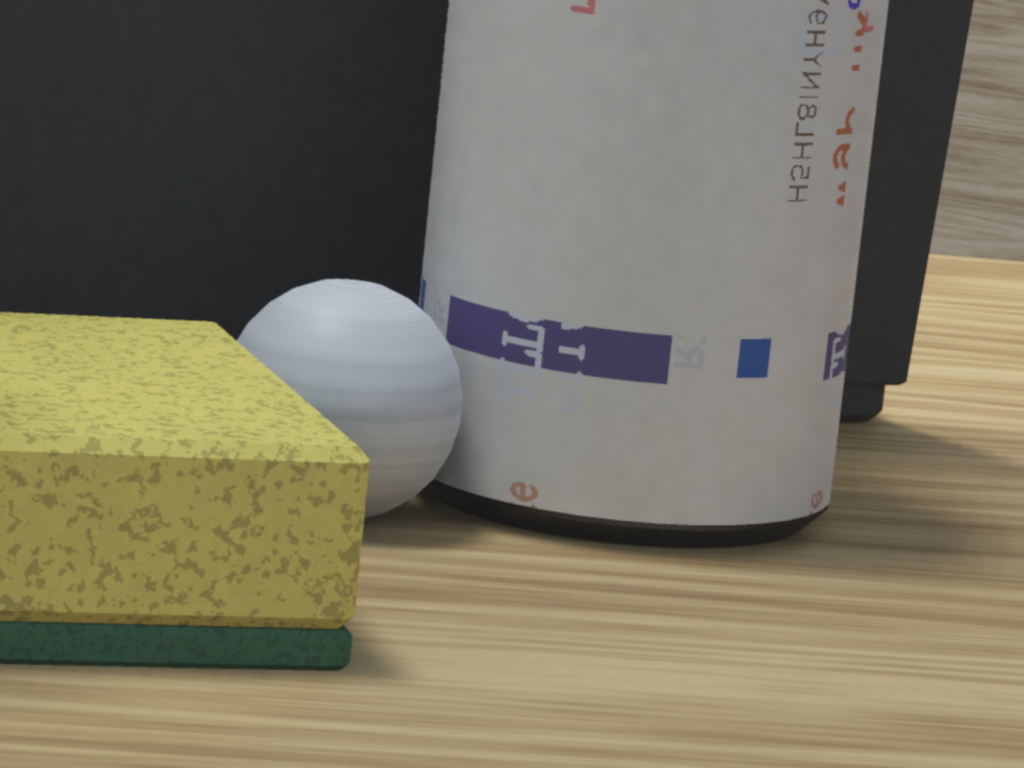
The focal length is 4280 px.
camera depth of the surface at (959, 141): 316.5 centimetres
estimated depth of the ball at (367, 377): 68.7 centimetres
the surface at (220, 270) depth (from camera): 75.5 centimetres
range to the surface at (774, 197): 70.0 centimetres
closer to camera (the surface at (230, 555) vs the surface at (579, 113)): the surface at (230, 555)
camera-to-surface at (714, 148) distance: 69.4 centimetres
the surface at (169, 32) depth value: 73.6 centimetres
